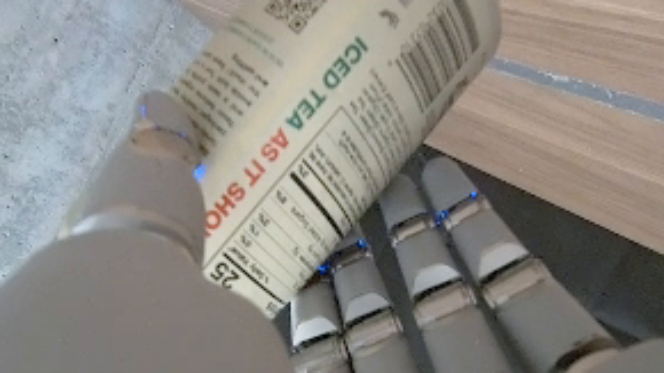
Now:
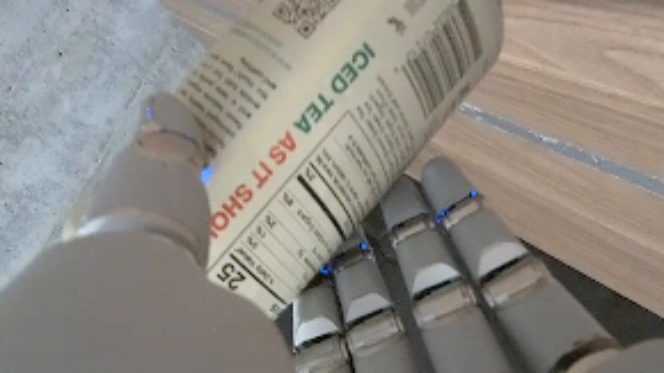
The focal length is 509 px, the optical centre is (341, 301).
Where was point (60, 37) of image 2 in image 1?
[54, 23]
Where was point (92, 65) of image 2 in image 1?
[89, 49]
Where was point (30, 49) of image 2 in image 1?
[26, 36]
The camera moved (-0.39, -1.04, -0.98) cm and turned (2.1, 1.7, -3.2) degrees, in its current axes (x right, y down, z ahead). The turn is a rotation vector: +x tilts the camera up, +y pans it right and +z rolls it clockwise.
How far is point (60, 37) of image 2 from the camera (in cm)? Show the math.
Match in image 1: (54, 23)
Lens distortion: small, but non-square pixels can throw off triangulation
Estimated depth ≈ 75.4 cm
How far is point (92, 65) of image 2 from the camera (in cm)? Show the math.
Match in image 1: (89, 49)
Lens distortion: small, but non-square pixels can throw off triangulation
Estimated depth ≈ 79.7 cm
